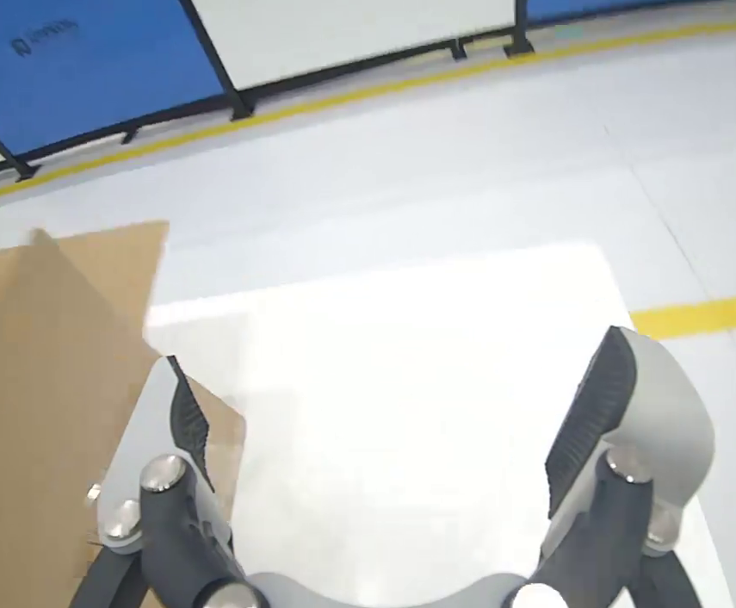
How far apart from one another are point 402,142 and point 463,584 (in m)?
1.744

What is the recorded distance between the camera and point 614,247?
47.77 inches

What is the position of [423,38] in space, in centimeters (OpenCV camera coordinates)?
(26.9, -132.5, 208.1)

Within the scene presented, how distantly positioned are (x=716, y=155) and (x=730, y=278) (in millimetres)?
564

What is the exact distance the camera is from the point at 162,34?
6.904 ft

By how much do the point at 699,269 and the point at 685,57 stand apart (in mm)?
1266

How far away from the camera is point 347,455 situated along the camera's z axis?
396mm

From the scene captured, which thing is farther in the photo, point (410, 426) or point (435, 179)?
point (435, 179)

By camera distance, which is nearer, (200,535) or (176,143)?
(200,535)

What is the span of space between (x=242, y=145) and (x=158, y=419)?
88.73 inches

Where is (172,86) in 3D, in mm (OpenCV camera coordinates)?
(-1055, -1153, 2323)

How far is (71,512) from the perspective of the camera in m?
0.253

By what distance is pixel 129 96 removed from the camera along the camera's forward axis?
2356mm

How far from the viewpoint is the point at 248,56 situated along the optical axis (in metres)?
2.206

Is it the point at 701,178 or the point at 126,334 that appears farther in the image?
the point at 701,178

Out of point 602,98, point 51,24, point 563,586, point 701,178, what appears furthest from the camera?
point 51,24

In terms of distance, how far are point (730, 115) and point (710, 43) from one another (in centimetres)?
60.7

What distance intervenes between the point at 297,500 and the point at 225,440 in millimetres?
88

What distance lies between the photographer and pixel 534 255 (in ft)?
1.543

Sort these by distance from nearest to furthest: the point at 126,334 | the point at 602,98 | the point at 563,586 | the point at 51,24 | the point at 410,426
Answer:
the point at 563,586 → the point at 126,334 → the point at 410,426 → the point at 602,98 → the point at 51,24

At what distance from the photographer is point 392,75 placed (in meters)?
2.171

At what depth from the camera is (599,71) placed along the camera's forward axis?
5.808 ft

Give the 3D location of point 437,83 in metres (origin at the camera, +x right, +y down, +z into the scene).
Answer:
(0.332, -1.063, 2.020)
